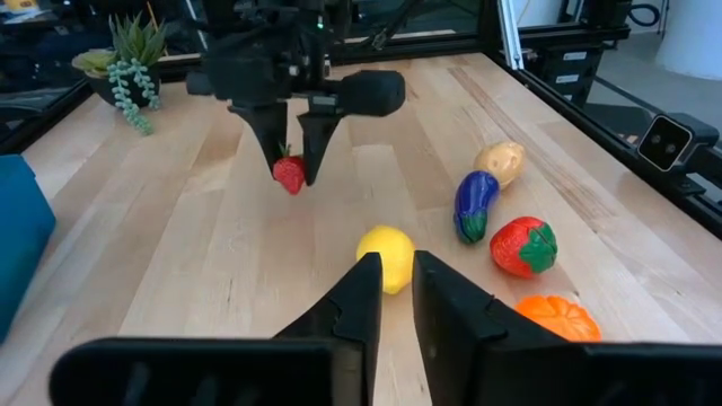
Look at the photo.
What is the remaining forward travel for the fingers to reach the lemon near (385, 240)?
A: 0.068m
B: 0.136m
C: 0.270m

B

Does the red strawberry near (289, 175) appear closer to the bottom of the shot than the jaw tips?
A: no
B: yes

A

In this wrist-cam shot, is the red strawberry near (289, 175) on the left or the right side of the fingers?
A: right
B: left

B

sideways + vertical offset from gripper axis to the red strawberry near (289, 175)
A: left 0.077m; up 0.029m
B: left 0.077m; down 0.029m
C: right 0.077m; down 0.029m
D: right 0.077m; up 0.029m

B

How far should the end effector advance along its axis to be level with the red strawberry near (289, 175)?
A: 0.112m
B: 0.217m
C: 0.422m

B

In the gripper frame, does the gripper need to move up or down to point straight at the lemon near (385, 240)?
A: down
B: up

A

